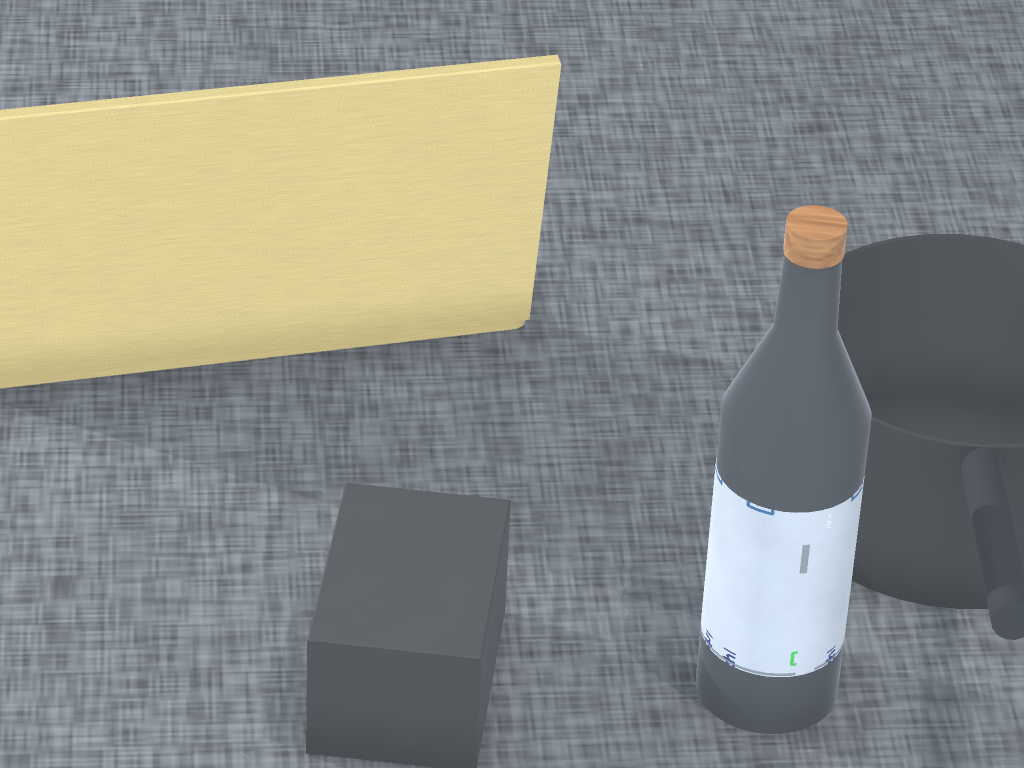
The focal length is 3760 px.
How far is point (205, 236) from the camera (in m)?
2.14
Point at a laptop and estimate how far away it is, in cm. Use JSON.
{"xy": [271, 218], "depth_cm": 214.4}
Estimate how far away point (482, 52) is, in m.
2.51
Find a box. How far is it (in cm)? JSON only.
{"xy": [407, 627], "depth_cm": 192.0}
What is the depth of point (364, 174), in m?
2.14
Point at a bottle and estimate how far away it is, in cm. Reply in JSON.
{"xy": [786, 502], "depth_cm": 189.0}
